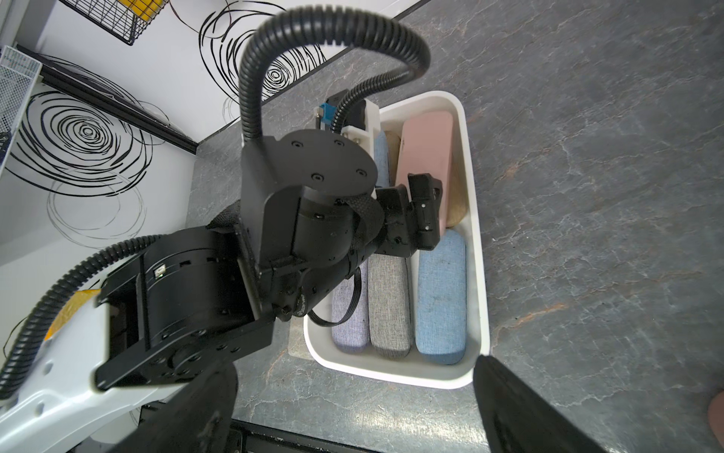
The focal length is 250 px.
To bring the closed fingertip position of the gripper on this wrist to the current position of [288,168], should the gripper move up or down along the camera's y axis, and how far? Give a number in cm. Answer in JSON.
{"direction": "up", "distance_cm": 7.6}

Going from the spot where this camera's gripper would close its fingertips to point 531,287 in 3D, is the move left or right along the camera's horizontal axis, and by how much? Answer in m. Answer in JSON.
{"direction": "right", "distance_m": 0.214}

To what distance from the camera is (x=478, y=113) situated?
39.0 cm

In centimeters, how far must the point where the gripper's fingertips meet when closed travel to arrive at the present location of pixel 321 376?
38.1

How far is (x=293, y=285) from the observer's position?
0.160 m

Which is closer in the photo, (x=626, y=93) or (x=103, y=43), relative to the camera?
(x=626, y=93)

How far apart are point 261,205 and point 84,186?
0.848 meters

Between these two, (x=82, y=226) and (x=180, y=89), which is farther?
(x=180, y=89)

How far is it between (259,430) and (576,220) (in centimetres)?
58.5

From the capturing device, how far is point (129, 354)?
0.407 feet

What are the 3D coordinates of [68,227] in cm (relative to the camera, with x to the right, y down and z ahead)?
(-69.6, 0.3, 61.3)

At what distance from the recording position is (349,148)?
0.486ft

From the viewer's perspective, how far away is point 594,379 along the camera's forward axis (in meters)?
0.263

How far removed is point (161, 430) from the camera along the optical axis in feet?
0.204

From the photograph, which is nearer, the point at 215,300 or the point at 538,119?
the point at 215,300

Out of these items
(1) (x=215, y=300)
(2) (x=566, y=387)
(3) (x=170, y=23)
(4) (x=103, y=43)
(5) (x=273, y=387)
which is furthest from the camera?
(4) (x=103, y=43)

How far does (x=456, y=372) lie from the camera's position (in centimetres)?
28.5

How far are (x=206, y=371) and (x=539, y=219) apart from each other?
0.371 m

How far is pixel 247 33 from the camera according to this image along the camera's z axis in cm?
58.8

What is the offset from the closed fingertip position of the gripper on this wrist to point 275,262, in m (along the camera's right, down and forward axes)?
(-0.045, -0.032, 0.047)

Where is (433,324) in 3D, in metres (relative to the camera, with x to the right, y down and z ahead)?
(0.099, 0.115, 0.318)

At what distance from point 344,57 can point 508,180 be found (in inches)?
17.60

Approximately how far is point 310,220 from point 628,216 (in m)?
0.356

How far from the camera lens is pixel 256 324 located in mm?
149

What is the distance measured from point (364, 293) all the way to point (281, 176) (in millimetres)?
292

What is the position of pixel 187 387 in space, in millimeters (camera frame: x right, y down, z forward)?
(-50, 45, 75)

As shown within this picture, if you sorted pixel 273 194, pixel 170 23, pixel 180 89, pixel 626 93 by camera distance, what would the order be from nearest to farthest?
pixel 273 194, pixel 626 93, pixel 170 23, pixel 180 89
